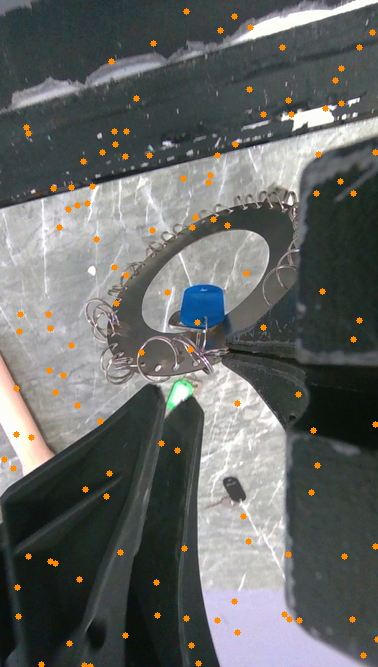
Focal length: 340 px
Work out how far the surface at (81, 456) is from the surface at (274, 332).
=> Roughly 3.9 in
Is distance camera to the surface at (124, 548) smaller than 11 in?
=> Yes
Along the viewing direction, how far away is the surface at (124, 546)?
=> Roughly 4.6 in
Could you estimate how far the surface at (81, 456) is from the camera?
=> Roughly 5.6 in
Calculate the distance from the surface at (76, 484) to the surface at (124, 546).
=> Roughly 1.4 in
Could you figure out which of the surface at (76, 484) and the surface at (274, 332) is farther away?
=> The surface at (76, 484)
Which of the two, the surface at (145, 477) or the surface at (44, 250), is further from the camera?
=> The surface at (44, 250)
